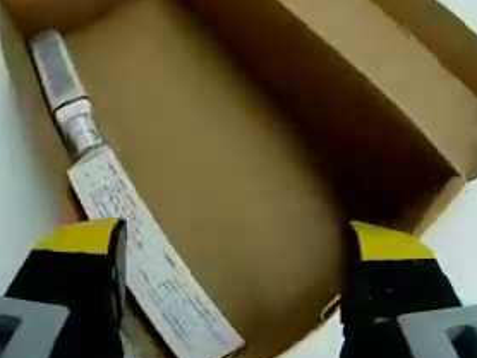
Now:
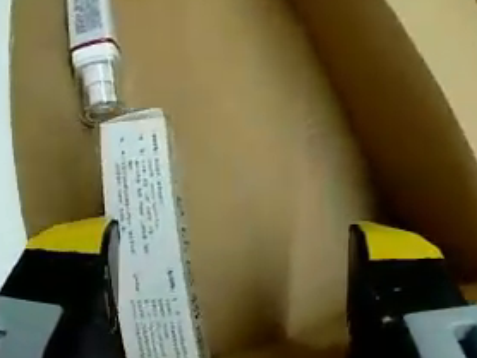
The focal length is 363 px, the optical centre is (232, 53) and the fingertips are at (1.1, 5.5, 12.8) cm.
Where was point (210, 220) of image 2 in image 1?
[185, 229]
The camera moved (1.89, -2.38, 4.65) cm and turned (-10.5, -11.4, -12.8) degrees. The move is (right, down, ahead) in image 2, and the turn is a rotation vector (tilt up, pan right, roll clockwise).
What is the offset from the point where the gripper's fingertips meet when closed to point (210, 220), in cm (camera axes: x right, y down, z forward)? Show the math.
Match in image 1: (185, 229)
Lens distortion: large, but it mostly cancels out here
Without the rotation = (185, 229) rotated by (10.5, 11.4, 12.8) degrees = (230, 146)
Shift in y = 146 − 220 = -74 px
Pixels from centre = 146 − 53 = 93 px
Depth = (focal length × move down − pixels from centre × move ahead) / shift = (363 × (-2.38) − 93 × 4.65) / (-74) = (-863.94 − 432.45) / (-74) = -1296.39 / (-74) = 17.5 cm
Right of the camera ≈ -1.1 cm
Down from the camera ≈ 8.7 cm
From the fingertips = (right, down, depth) − fingertips = (-1.1, 8.7, 17.5) − (1.1, 5.5, 12.8) = (-2.2, 3.2, 4.7) cm
If I closed now, would that point be between the fingertips? no
